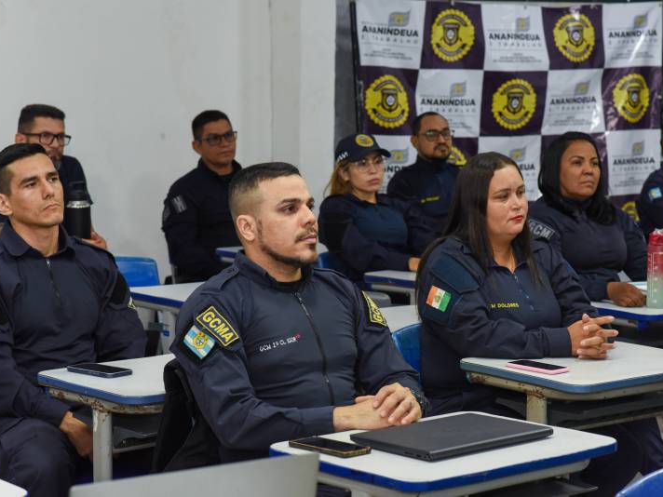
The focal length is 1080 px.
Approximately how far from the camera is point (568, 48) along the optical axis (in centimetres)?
731

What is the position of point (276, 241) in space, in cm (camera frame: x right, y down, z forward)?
(-14, -2, 269)

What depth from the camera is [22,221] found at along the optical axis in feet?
10.7

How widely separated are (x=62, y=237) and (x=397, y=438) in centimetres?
155

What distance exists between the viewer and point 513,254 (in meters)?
3.40

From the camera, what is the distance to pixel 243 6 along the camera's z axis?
6577 mm

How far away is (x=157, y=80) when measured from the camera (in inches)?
248

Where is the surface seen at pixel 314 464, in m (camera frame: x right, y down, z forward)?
(-0.02, 0.27, 1.32)

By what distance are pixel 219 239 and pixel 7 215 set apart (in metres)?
2.38

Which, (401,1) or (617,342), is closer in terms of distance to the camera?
(617,342)

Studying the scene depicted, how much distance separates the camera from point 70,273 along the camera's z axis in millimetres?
3263

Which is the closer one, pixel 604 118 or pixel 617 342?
pixel 617 342

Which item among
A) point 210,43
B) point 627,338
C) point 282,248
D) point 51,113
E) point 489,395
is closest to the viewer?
point 282,248

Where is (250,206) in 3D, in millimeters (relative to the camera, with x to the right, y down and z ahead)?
(-208, -108, 2753)

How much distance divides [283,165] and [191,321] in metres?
0.52

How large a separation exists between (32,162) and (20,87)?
262 centimetres

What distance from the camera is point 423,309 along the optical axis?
3245 millimetres

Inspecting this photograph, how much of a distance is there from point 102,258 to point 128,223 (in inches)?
116

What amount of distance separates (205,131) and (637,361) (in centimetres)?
321

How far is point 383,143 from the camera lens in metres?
6.58

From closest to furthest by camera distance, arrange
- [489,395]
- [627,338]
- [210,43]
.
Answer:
[489,395], [627,338], [210,43]

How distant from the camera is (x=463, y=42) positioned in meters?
6.93
